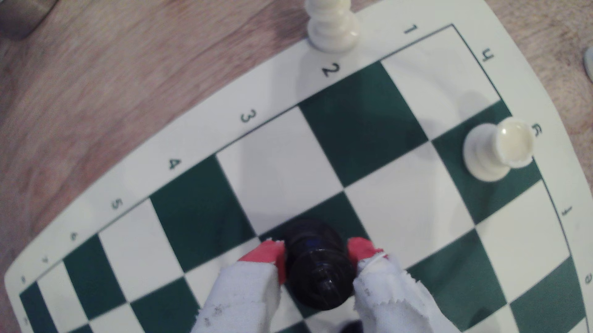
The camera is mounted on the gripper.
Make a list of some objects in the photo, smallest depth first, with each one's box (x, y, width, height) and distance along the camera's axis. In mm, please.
white chess piece: [463, 117, 72, 65], 113 mm
white chess piece: [305, 0, 55, 53], 134 mm
green and white chessboard: [5, 0, 588, 333], 141 mm

